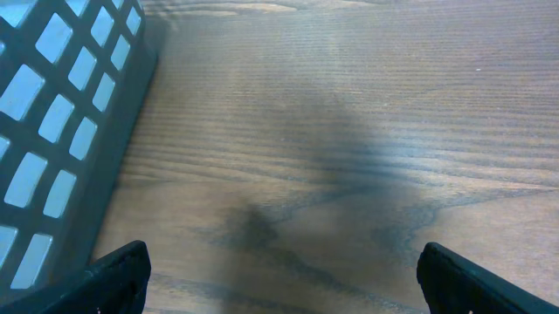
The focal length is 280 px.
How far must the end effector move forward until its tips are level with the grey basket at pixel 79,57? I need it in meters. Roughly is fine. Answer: 0.10 meters.
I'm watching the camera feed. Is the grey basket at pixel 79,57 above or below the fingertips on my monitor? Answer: Above.
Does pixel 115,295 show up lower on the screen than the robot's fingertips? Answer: Yes.
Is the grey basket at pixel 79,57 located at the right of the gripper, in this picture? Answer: No.
